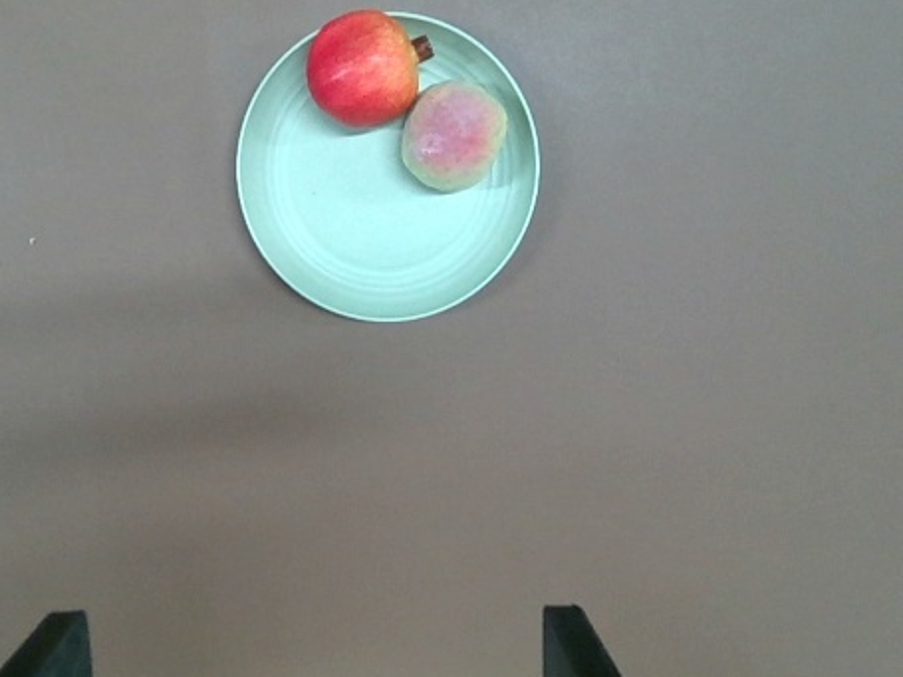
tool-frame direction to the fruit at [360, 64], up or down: up
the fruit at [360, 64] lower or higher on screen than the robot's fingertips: higher
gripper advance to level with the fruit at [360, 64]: 0.370 metres
